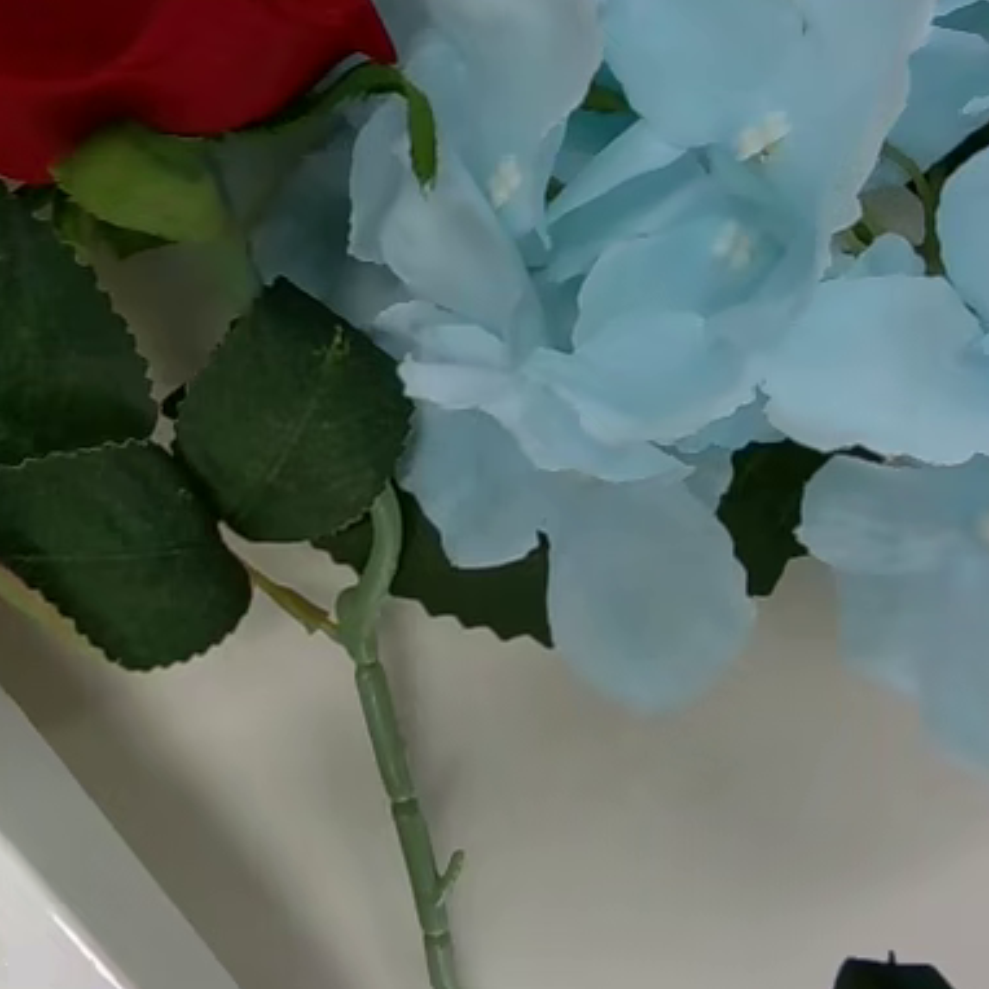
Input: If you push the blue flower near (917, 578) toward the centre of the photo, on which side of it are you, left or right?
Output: right
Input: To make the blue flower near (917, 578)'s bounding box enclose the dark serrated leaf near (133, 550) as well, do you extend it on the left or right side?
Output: left
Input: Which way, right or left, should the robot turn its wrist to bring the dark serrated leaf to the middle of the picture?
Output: left
